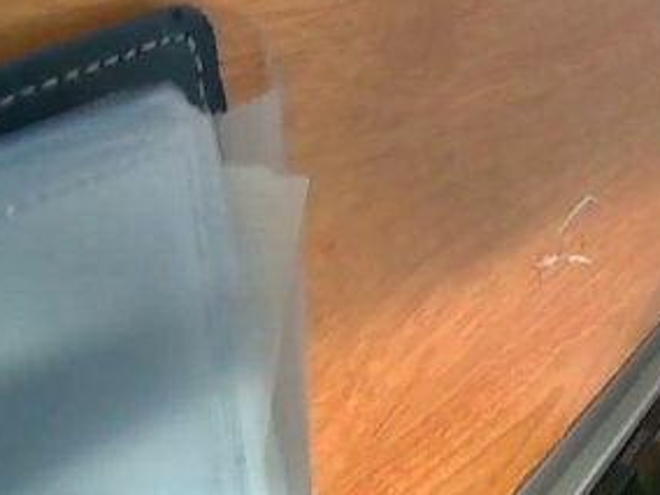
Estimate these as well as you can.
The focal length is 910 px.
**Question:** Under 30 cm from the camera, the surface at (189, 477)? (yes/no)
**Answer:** yes

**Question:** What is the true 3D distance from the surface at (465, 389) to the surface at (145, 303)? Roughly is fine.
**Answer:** 0.13 m

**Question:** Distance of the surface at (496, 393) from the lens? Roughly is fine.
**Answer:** Estimated at 0.24 m.

